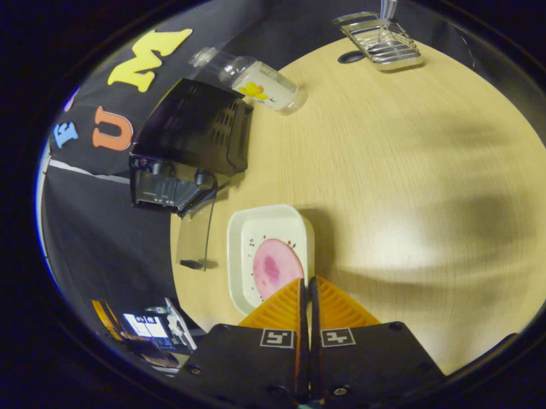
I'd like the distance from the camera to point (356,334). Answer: 5.5 cm.
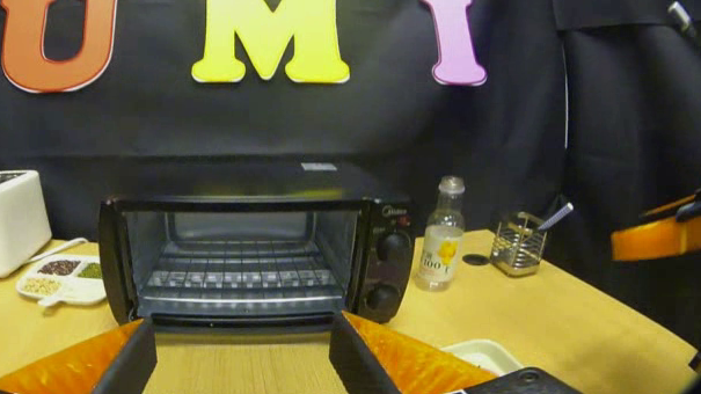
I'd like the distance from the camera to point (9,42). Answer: 44.5 cm.
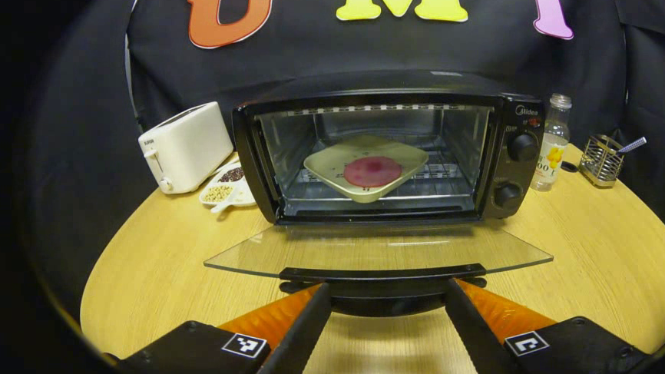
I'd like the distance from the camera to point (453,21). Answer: 40.5 cm.
